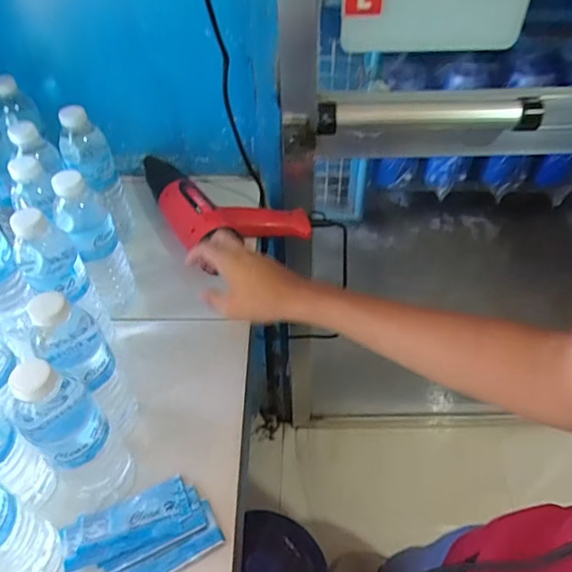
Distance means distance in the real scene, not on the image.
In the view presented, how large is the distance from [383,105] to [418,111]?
0.154 feet

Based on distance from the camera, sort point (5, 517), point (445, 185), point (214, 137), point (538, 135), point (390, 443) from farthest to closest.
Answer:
1. point (445, 185)
2. point (390, 443)
3. point (214, 137)
4. point (538, 135)
5. point (5, 517)

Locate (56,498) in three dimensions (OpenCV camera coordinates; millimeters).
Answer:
(-225, 209, 504)

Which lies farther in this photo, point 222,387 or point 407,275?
point 407,275

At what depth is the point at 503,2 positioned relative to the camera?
28.96 inches

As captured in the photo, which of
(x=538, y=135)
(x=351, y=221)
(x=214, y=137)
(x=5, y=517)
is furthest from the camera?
(x=351, y=221)

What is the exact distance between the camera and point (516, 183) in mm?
1885

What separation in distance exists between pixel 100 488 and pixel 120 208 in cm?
40.5

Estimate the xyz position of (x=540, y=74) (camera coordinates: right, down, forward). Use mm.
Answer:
(831, -691, 1675)

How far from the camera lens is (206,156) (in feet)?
2.84

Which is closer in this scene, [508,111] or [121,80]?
[508,111]

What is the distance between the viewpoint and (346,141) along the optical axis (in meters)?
0.76

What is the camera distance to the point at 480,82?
1.76 meters

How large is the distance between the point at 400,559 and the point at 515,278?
1.33 meters

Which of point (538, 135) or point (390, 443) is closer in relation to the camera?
point (538, 135)

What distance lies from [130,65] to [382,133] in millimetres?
373

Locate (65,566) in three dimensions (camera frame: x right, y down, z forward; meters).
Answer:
(-0.203, 0.259, 0.473)

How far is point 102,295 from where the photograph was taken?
24.95 inches

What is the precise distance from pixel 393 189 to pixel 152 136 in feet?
4.29

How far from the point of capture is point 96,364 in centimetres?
47.3

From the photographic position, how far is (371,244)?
212.7 cm

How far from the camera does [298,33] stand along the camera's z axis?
0.78m

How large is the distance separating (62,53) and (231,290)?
0.47 m
